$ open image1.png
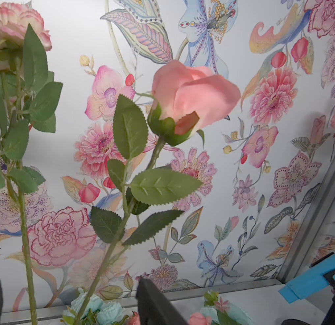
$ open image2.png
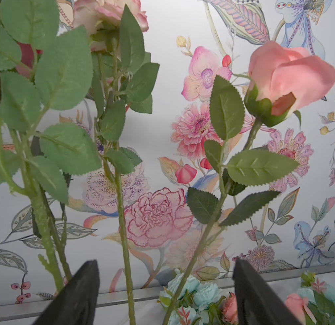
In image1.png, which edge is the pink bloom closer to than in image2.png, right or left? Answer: Left.
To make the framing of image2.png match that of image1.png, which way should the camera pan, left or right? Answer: Right.
